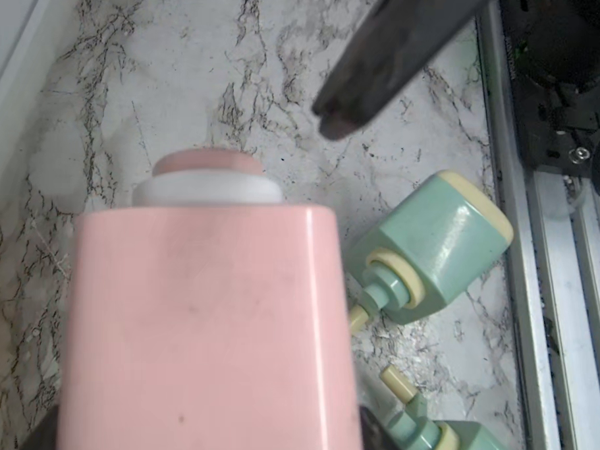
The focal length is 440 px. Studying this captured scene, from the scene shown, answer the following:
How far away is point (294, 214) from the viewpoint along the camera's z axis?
0.082 m

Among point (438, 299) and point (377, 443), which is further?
point (438, 299)

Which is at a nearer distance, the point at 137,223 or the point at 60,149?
the point at 137,223

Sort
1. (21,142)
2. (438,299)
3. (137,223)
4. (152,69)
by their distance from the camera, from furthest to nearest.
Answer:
(152,69)
(21,142)
(438,299)
(137,223)

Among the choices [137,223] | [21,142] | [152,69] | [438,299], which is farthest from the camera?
[152,69]

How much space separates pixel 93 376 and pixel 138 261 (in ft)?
0.061

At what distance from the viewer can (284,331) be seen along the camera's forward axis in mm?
77

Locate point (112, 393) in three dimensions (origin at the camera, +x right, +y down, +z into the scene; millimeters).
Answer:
(-30, 25, 69)

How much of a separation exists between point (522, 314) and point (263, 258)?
313 mm

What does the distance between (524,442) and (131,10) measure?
41.5 centimetres

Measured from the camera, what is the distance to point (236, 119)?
1.142 feet

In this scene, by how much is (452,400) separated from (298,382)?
27.0 cm

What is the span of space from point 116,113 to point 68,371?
300 millimetres

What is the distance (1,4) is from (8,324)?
271 millimetres

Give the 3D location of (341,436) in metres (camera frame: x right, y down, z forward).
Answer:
(0.006, 0.031, 0.077)

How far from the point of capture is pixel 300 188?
1.118 feet

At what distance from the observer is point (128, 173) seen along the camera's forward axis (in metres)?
0.316

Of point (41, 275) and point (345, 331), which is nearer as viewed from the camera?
point (345, 331)

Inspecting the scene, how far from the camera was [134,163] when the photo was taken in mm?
320

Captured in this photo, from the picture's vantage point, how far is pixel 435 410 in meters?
0.313

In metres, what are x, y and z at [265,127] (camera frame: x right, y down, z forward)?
(-0.029, -0.073, 0.351)

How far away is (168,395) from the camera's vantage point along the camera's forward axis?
0.230 ft

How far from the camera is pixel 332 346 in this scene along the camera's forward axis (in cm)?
8.1
